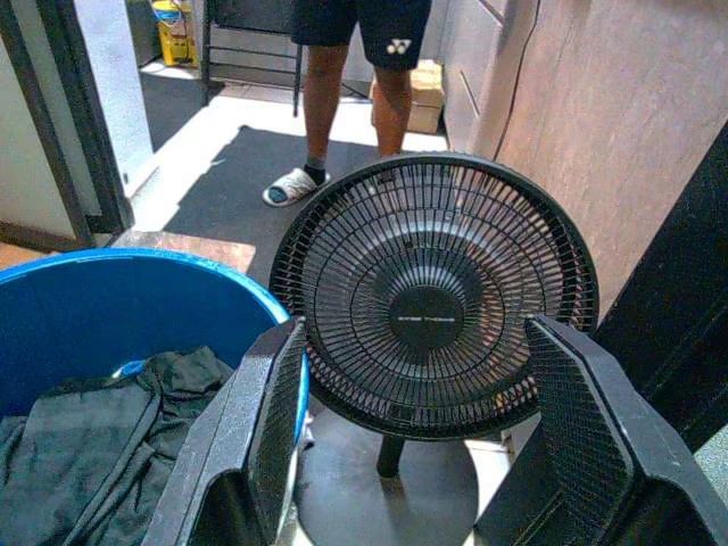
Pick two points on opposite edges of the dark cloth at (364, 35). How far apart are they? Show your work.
Physical size ~ 34.3 cm
Edges: (292, 35), (423, 35)
Apparent size = 423 - 292 = 131 px
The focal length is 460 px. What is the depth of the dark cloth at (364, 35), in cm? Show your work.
Depth = focal length * physical size / apparent size = 460 * 34.3 / 131 = 120.4 cm
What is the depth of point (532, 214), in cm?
44.4
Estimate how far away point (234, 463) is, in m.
0.069
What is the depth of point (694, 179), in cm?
36.3
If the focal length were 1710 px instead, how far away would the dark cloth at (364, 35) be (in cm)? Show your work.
Depth = focal length * physical size / apparent size = 1710 * 34.3 / 131 = 447.7 cm
